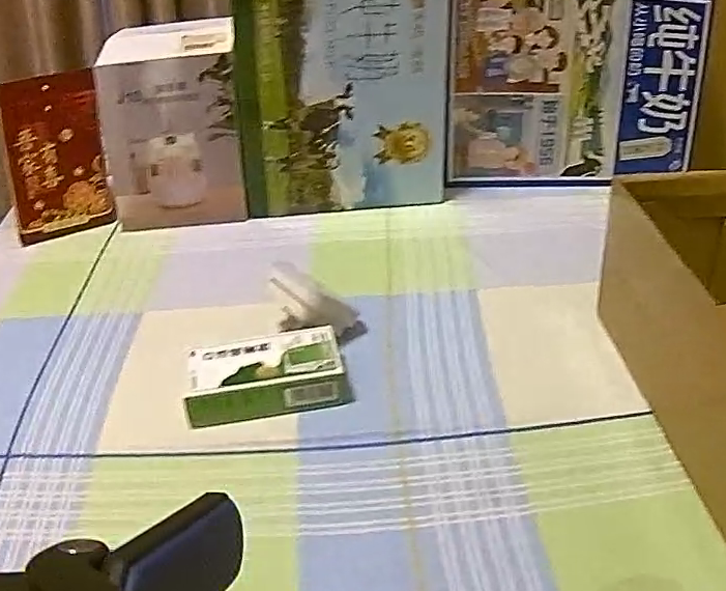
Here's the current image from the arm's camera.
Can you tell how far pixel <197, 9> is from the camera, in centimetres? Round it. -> ~154 centimetres.
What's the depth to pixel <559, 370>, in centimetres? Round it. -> ~57 centimetres.
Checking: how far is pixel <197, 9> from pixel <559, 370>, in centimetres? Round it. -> ~128 centimetres.
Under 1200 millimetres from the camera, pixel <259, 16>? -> Yes.
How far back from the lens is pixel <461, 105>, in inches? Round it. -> ~30 inches.
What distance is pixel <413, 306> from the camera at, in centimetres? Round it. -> ~65 centimetres.
